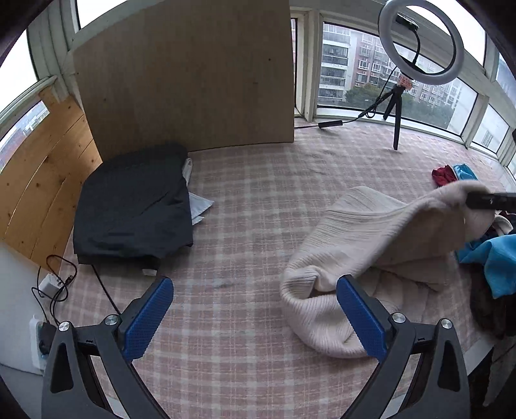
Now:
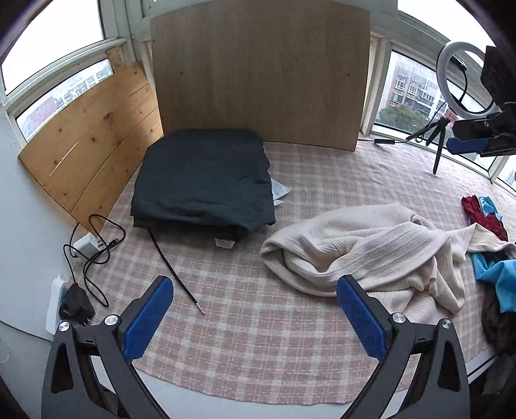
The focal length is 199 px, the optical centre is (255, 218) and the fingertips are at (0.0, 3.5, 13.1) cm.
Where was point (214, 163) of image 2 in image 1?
[133, 190]
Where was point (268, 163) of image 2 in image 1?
[182, 180]
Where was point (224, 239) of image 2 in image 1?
[147, 268]
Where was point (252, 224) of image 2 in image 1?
[164, 251]
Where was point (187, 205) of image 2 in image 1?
[110, 239]
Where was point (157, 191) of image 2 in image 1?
[87, 228]
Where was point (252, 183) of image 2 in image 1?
[165, 205]
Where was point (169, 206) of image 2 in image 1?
[97, 242]
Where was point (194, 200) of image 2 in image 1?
[115, 233]
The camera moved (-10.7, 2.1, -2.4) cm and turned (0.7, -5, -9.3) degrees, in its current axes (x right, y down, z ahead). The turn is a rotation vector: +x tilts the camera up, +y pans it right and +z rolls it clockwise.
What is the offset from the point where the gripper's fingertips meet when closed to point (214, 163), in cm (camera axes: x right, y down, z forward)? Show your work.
Match in image 1: (133, 190)
Lens distortion: too large to triangulate
Depth ≈ 35.1 cm
Right of the camera ≈ -7.7 cm
Down from the camera ≈ -10.1 cm
From the fingertips = (right, down, depth) − fingertips = (-7.7, -10.1, 35.1) − (0.0, 3.5, 13.1) = (-7.7, -13.6, 22.0) cm
If I closed now, would that point be between the fingertips? no
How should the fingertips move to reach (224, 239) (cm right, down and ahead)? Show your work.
Match in image 1: (147, 268)
Lens distortion: too large to triangulate
Depth ≈ 30.5 cm
Right of the camera ≈ -4.9 cm
Down from the camera ≈ 3.4 cm
From the fingertips = (right, down, depth) − fingertips = (-4.9, 3.4, 30.5) − (0.0, 3.5, 13.1) = (-4.9, -0.1, 17.4) cm
If I closed now, would that point be between the fingertips? no
